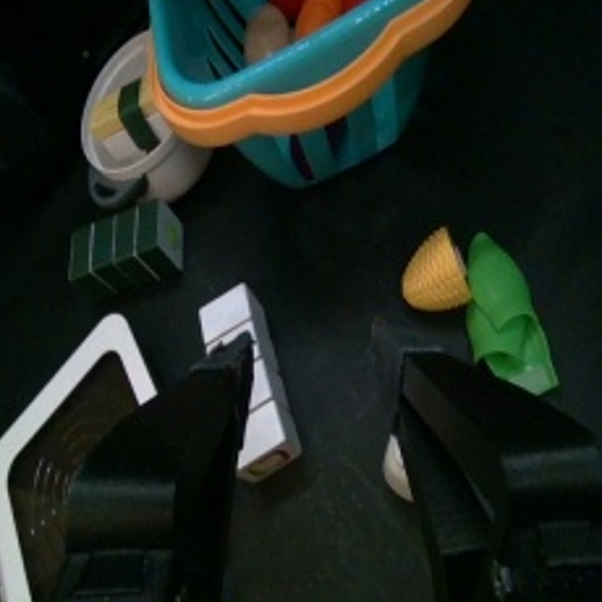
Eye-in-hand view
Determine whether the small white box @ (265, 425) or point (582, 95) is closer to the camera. The small white box @ (265, 425)
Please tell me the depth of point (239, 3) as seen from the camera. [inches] 15.0 in
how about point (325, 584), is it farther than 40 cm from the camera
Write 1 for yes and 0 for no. 0
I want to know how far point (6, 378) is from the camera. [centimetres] 37.4 cm
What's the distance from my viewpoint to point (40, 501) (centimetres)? 29.0 cm
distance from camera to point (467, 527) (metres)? 0.105 m
